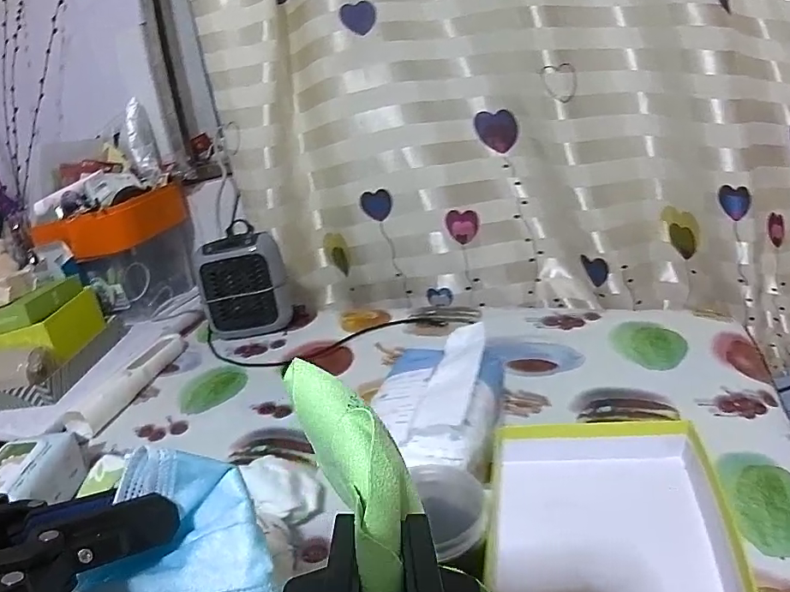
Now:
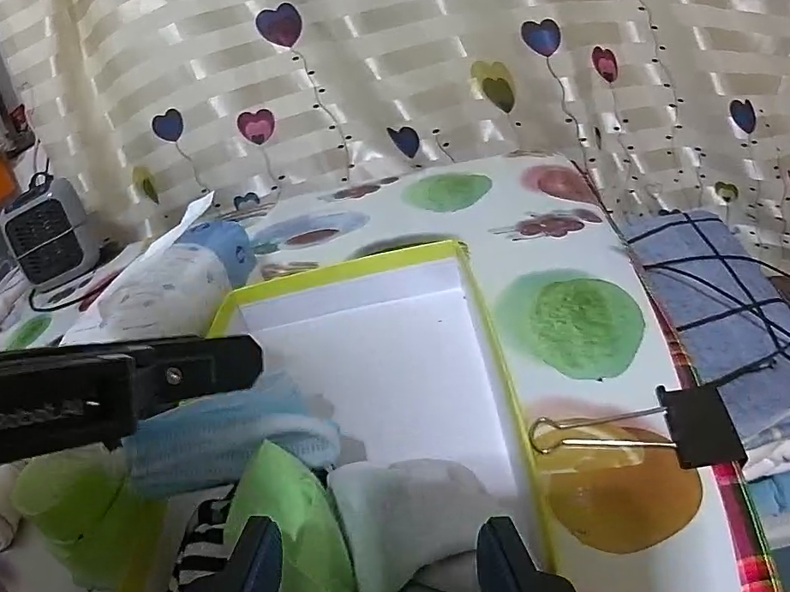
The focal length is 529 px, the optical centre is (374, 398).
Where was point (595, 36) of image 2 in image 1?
[773, 201]
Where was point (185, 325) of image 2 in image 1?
[475, 457]
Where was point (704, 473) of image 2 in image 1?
out of view
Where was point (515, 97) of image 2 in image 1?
[696, 247]
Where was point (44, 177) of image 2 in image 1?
[245, 227]
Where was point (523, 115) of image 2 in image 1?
[700, 265]
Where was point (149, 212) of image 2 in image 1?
[333, 280]
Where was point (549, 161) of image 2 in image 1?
[731, 328]
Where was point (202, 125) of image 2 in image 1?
[409, 213]
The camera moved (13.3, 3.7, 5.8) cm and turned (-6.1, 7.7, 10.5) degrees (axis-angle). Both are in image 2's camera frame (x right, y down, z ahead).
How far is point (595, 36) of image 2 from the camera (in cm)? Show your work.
In image 1: (773, 201)
Lens distortion: too large to triangulate
Estimated depth ≈ 49.9 cm
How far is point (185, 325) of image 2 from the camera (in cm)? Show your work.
In image 1: (475, 457)
Lens distortion: too large to triangulate
Estimated depth ≈ 28.7 cm
